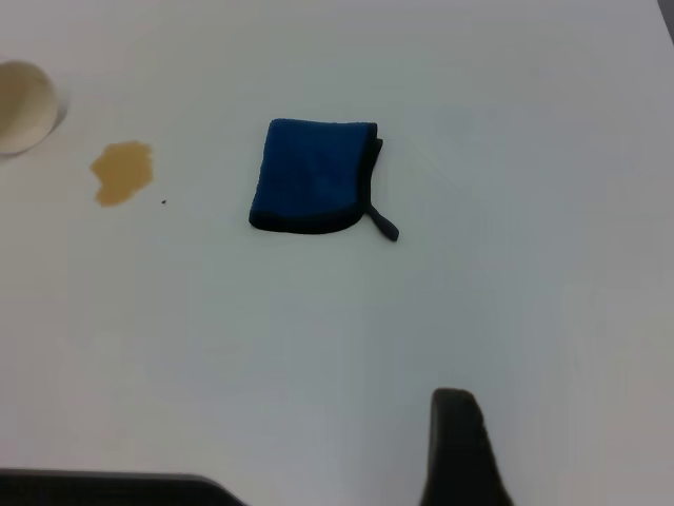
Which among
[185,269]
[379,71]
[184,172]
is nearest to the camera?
[185,269]

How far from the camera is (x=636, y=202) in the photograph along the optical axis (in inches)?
22.44

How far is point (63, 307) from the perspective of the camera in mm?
536

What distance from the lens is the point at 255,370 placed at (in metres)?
0.50

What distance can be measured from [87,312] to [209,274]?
102 millimetres

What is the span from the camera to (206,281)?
54.5 centimetres

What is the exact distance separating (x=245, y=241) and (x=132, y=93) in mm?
226

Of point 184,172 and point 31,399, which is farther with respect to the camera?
point 184,172

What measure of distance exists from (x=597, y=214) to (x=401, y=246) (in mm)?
174

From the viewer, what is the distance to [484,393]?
484mm

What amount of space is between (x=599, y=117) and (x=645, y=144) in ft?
0.16

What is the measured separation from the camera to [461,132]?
0.62 m

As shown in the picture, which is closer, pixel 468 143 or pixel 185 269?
pixel 185 269

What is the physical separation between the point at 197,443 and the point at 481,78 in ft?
1.47

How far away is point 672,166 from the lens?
59.0 cm

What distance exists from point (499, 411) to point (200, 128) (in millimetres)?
386

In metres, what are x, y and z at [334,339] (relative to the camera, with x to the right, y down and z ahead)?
(0.002, 0.065, 0.512)

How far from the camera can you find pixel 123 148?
0.63 meters

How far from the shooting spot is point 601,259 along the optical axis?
54.1 centimetres

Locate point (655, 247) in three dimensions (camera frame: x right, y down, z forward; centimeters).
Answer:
(27.3, -1.0, 54.6)

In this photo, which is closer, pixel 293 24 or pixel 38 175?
pixel 38 175

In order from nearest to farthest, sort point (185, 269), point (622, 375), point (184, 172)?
point (622, 375) < point (185, 269) < point (184, 172)

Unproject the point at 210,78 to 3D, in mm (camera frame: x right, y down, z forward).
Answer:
(-127, -188, 674)
